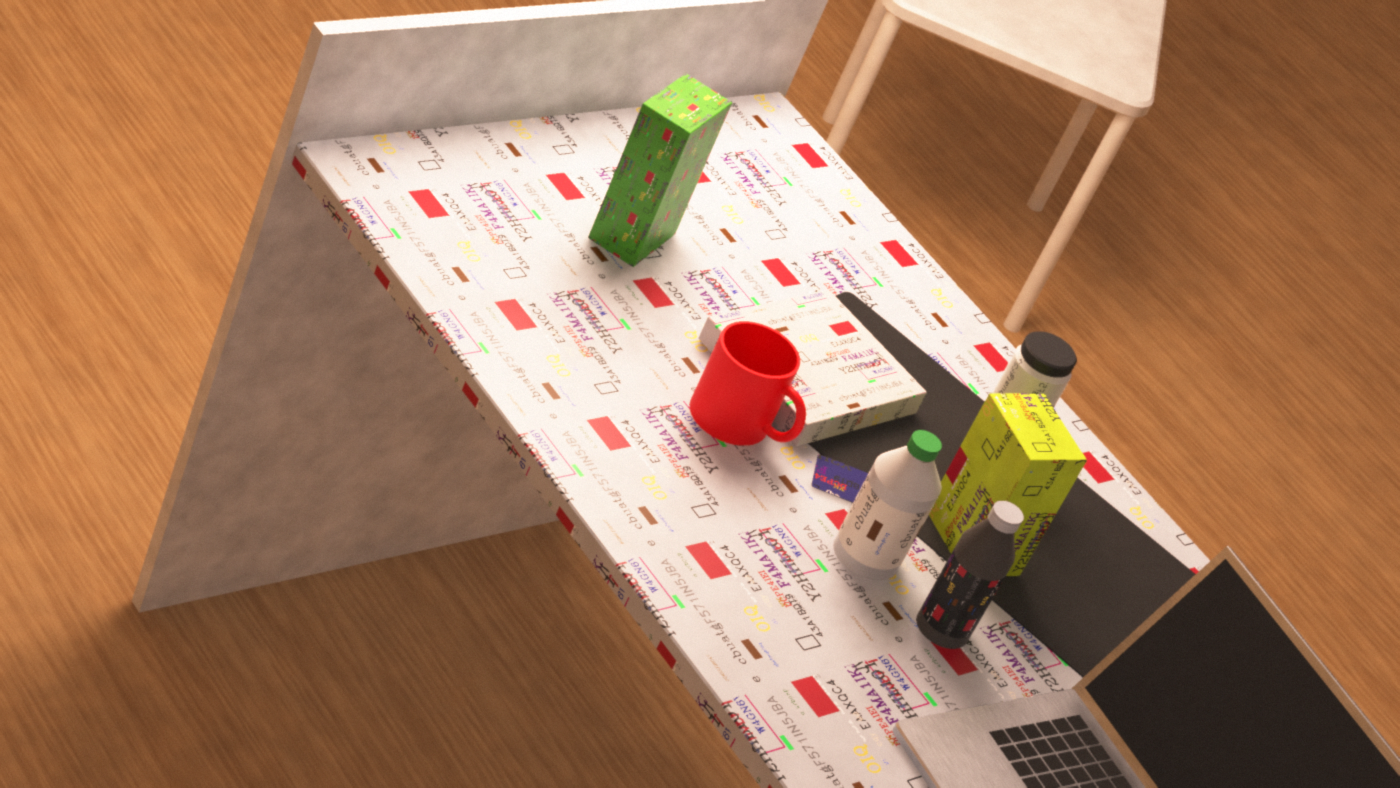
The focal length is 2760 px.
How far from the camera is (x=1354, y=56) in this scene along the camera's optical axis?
5.599m

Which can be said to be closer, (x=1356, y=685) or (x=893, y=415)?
(x=893, y=415)

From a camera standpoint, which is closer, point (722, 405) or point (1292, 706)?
point (1292, 706)

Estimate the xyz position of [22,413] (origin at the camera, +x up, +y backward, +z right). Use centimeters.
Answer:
(-2.4, -347.0, -85.1)

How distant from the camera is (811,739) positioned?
2462 mm

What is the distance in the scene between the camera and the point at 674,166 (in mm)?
2833

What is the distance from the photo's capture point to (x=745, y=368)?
2.689m

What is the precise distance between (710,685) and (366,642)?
3.281 ft

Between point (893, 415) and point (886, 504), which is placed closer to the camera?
point (886, 504)

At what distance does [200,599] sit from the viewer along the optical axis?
3335 mm

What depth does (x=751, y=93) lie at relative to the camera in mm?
3259

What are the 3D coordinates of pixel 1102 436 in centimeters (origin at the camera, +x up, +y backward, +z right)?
(-6.6, -426.4, 62.1)

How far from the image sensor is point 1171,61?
5300mm

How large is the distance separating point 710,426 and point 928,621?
301mm

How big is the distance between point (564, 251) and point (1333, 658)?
1658 mm

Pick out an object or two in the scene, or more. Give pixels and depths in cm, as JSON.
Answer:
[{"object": "box", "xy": [1009, 469], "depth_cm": 264.5}, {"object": "mug", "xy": [748, 385], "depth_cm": 269.8}]

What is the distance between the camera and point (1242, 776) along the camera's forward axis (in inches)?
98.38

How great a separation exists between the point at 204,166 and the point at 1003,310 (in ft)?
4.259
